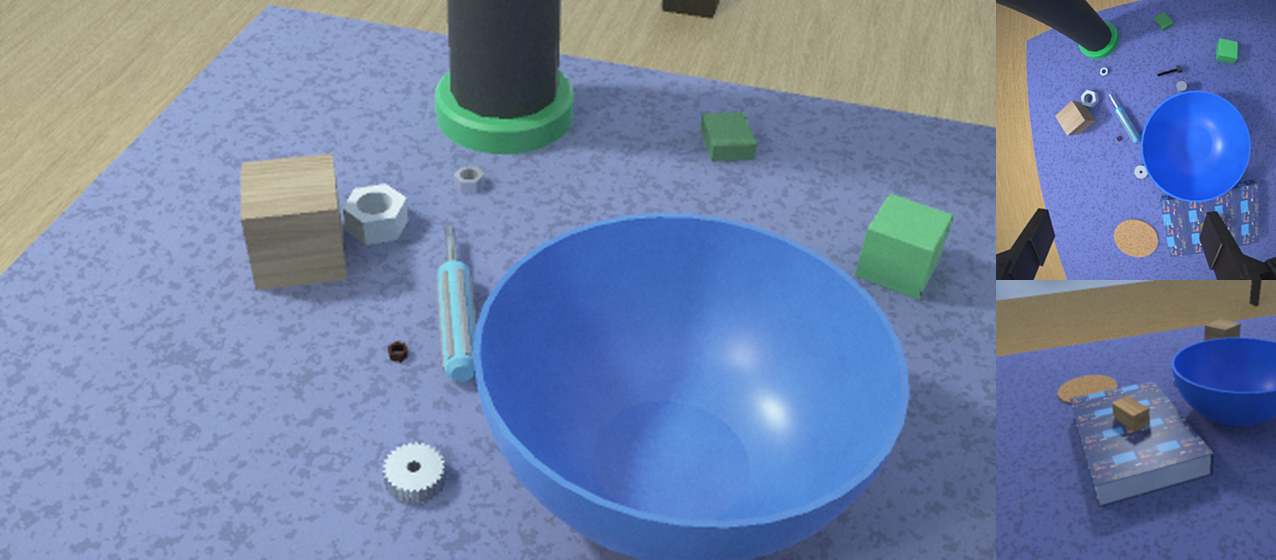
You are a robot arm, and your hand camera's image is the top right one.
Prompt: For the cylinder located at (1182, 87), give the up-or-down offset from the gripper's boresight in the wrist image. Tell me briefly.
Response: Looks like 2.8 in up.

Prompt: For the block located at (1075, 118), give the up-or-down offset from the gripper's boresight in the wrist image. Tell me briefly.
Response: Looks like 0.3 in up.

Prompt: For the nut located at (1086, 96), give the up-or-down offset from the gripper's boresight in the wrist image. Tell me briefly.
Response: Looks like 1.8 in up.

Prompt: I need to line up with the bowl located at (1195, 146). How far sideways? Tell me briefly.
Response: Roughly 5.0 in right for the bowl located at (1195, 146).

